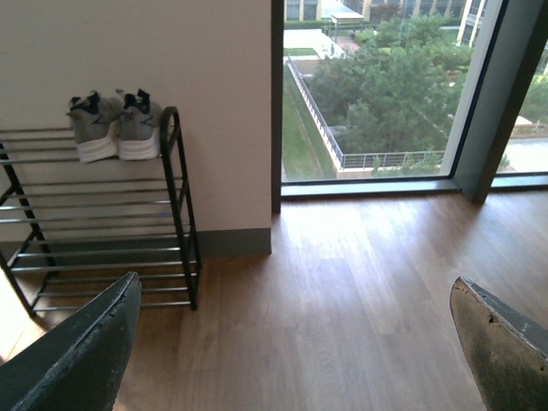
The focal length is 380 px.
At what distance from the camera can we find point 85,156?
84.9 centimetres

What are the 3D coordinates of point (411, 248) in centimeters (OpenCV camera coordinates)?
(46.9, 14.6, 128.3)

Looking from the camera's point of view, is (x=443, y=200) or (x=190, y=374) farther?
(x=443, y=200)

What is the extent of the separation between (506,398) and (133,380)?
3.097 feet

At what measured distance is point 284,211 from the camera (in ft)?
4.771

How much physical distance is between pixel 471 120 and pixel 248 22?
3.697 feet

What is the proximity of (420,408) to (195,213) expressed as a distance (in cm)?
73.2

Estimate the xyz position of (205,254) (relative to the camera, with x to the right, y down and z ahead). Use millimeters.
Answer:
(-217, 157, 1190)

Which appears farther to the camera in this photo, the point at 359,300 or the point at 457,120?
the point at 457,120

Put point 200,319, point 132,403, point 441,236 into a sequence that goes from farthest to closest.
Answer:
point 441,236
point 200,319
point 132,403

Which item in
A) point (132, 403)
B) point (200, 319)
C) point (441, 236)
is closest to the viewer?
point (132, 403)

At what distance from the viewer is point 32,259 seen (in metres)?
1.132

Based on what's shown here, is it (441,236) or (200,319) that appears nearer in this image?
(200,319)

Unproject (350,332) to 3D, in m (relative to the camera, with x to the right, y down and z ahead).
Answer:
(0.202, 0.337, 0.993)

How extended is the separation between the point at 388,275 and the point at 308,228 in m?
0.331

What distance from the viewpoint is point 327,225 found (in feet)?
4.534

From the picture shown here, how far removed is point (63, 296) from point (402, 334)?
3.126ft

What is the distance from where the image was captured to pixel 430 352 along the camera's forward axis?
953mm

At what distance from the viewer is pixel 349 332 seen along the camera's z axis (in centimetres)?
99.3

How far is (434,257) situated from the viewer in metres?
1.245

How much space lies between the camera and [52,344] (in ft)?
0.229

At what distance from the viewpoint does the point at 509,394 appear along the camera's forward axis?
0.262 ft
